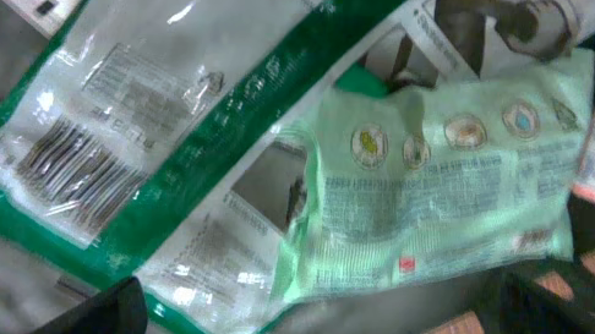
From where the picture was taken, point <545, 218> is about 13.1 centimetres away.
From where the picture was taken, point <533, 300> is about 7.9 centimetres away.
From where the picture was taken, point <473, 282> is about 16.7 centimetres away.
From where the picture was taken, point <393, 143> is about 11.5 centimetres away.
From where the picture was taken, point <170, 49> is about 12.6 centimetres away.
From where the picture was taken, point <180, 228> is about 15.7 centimetres away.
